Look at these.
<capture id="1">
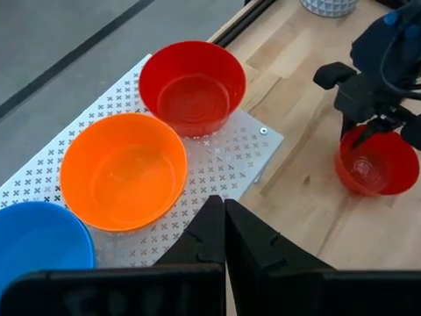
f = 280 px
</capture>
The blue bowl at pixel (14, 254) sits 0.262 m from the camera.
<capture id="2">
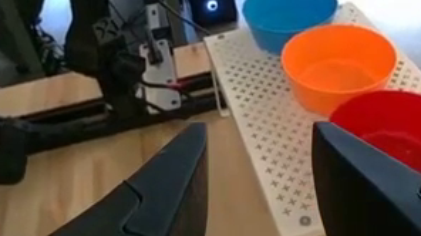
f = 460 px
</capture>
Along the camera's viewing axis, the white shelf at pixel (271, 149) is 0.462 m out.
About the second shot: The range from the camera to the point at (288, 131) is 0.475 m.
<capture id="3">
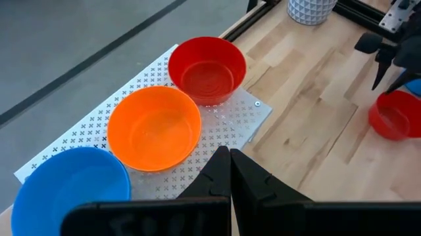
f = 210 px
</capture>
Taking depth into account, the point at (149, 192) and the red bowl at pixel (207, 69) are 0.219 m apart.
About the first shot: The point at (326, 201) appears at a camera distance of 0.451 m.
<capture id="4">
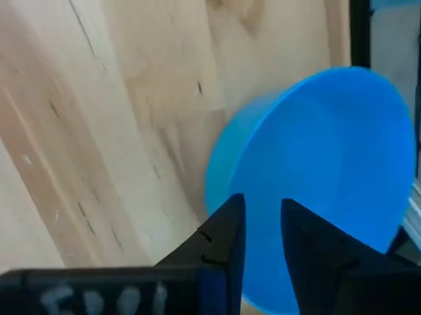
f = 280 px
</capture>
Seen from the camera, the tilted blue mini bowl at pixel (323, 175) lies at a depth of 0.172 m.
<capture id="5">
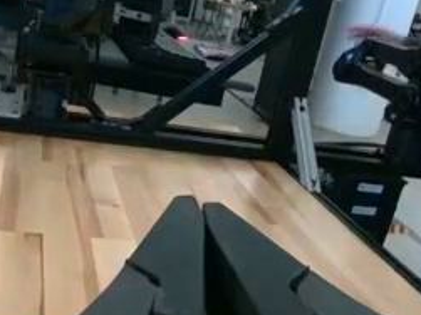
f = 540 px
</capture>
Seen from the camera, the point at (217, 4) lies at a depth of 4.218 m.
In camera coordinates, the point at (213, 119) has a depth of 0.856 m.
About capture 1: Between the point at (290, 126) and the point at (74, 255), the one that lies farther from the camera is the point at (290, 126).
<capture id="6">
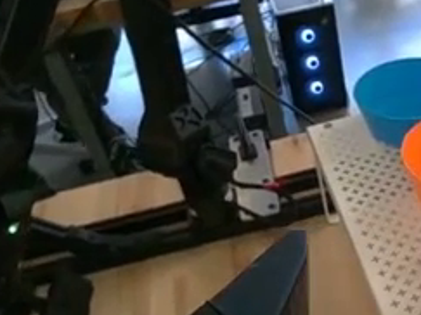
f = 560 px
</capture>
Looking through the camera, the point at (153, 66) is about 0.604 m away.
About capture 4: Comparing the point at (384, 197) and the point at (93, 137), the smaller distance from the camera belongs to the point at (93, 137).
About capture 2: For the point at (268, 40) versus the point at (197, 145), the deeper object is the point at (268, 40).
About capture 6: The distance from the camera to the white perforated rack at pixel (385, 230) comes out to 0.465 m.
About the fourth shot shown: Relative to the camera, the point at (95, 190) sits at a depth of 0.124 m.
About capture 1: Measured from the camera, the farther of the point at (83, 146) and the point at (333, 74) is the point at (333, 74).
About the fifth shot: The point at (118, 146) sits 0.627 m from the camera.
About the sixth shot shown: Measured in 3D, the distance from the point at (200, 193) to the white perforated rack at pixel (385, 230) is 0.269 m.
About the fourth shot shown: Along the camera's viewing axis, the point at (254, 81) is 0.146 m out.
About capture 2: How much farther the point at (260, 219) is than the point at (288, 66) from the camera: 0.080 m.
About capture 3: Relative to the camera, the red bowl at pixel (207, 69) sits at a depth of 0.371 m.
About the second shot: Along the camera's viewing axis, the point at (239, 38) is 0.610 m out.
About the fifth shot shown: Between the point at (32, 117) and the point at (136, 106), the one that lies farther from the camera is the point at (136, 106).
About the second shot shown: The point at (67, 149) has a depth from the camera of 0.703 m.
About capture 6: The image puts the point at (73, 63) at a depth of 1.797 m.
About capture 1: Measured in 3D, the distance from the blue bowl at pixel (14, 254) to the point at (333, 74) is 0.458 m.
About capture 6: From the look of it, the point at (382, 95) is 0.587 m from the camera.
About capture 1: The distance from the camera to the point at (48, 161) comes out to 0.317 m.
